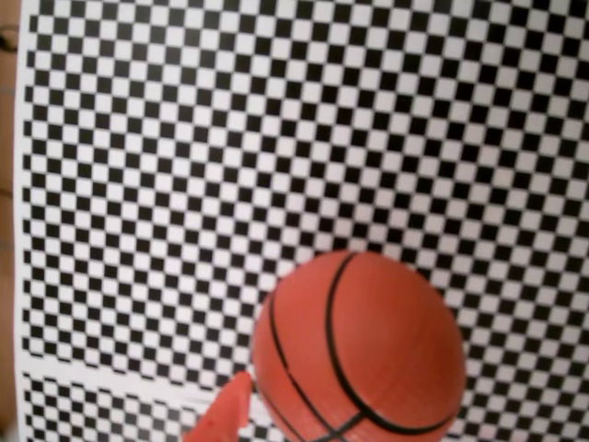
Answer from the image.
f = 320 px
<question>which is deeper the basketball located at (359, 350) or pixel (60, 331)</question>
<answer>Pixel (60, 331)</answer>
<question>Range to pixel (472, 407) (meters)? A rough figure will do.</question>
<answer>Roughly 0.14 m</answer>
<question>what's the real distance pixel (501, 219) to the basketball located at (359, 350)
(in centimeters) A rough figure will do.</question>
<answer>Roughly 8 cm</answer>
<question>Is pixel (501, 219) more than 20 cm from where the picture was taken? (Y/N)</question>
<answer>N</answer>
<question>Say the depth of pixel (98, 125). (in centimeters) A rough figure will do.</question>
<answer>Roughly 13 cm</answer>
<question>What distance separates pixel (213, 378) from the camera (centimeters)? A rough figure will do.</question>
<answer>Roughly 15 cm</answer>
